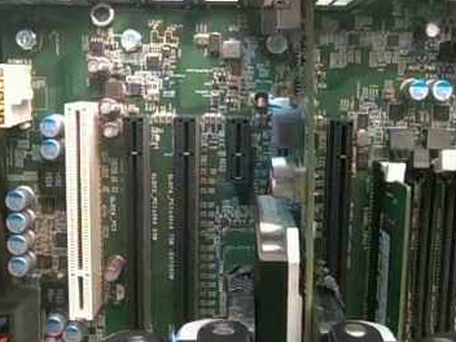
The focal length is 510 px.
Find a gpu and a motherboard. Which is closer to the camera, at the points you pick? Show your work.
Gpu: at (277, 263), depth ≈ 13.1 cm
Motherboard: at (163, 48), depth ≈ 20.5 cm
Comparison: 13.1 < 20.5
Closer to the camera: gpu
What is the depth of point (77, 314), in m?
0.202
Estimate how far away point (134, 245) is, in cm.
21.1
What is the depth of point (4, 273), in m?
0.209
